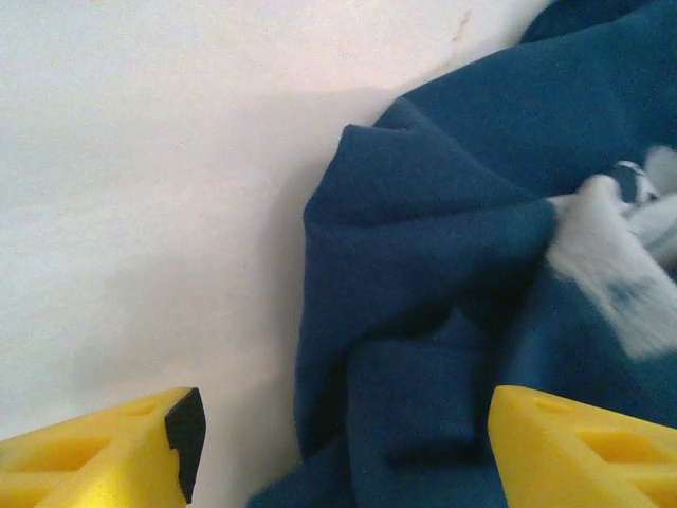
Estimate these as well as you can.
Q: Let me check the distance from the spot at (333,75) to the t-shirt at (444,275). Report lengths in centimetres.
A: 8.8
Q: Guess how far the t-shirt at (444,275) is from the lens. Report lengths in centimetres.
A: 12.8
Q: How far into the scene is the spot at (106,398), counting from the camera? Report lengths in centimetres.
A: 12.3
Q: Find the depth of the spot at (333,75). Report lengths in centimetres.
A: 15.9
Q: Could you estimate how far the spot at (355,148) is from the camera? Report lengths in centimetres.
A: 12.0
Q: Where along the depth axis is the spot at (29,471), counting from the camera? Report lengths in centimetres.
A: 6.2
